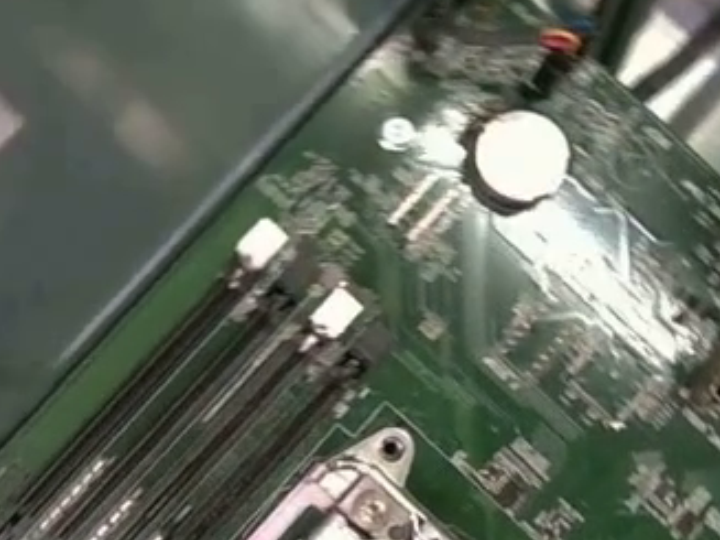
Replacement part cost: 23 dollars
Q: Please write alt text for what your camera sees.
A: A slightly blurry close-up of a computer circuit board with a round battery, long memory slots and a metal bracket.
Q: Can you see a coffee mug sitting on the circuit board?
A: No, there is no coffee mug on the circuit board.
Q: Would a 0.4 inches slot accommodate the round coin battery at (516, 155) widthwise? True or false?
A: false
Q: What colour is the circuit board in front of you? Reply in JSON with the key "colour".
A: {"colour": "green"}
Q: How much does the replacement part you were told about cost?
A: 23 dollars
